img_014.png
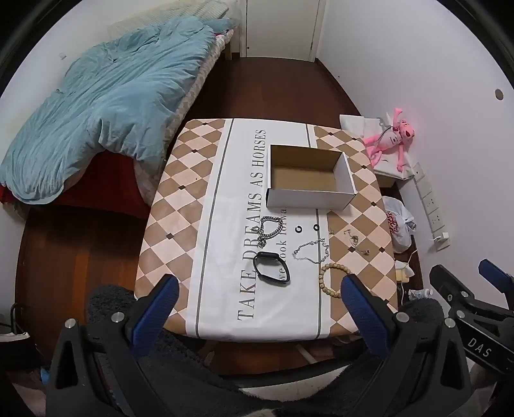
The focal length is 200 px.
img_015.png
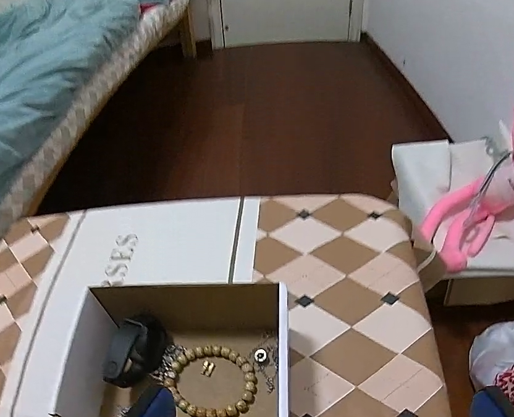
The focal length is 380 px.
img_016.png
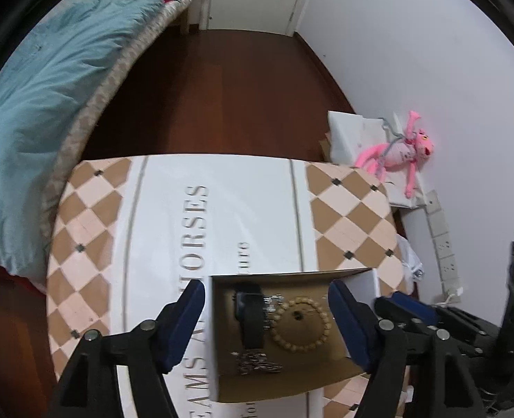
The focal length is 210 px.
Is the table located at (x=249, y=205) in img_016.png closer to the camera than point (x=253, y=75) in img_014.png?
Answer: Yes
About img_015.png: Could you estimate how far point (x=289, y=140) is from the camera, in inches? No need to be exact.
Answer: Approx. 56 inches
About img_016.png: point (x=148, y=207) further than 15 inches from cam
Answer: No
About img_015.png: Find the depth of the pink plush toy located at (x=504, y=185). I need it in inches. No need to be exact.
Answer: Approx. 28 inches
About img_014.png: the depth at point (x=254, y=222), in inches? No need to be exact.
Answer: Approx. 16 inches
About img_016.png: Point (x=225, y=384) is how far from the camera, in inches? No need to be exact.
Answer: Approx. 6 inches
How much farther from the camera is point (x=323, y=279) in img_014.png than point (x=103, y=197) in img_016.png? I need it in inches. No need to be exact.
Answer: 4 inches
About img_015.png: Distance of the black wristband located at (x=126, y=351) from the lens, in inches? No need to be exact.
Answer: Approx. 11 inches
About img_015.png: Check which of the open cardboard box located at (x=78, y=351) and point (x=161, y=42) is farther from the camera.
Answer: Point (x=161, y=42)
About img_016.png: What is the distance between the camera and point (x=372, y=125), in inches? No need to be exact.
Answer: Approx. 31 inches
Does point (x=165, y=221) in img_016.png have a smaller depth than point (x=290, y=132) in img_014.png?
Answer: Yes
